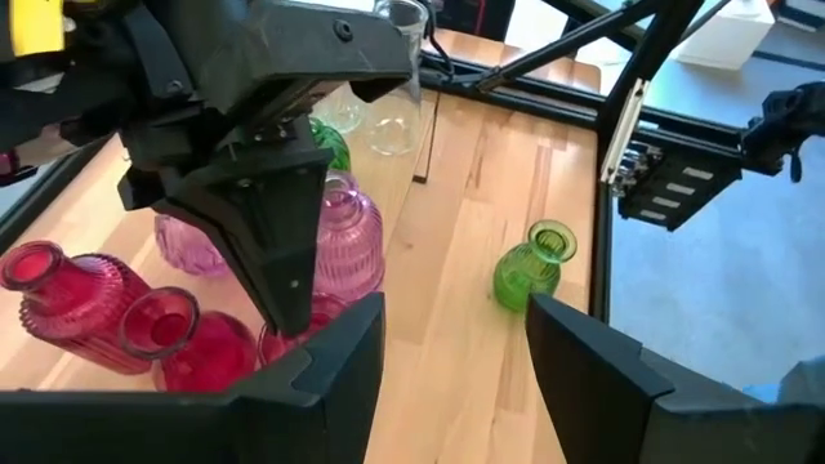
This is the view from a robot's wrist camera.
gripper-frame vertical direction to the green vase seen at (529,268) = Down.
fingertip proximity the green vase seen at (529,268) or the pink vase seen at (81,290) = The pink vase.
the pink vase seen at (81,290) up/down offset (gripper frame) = Down: 54 mm.
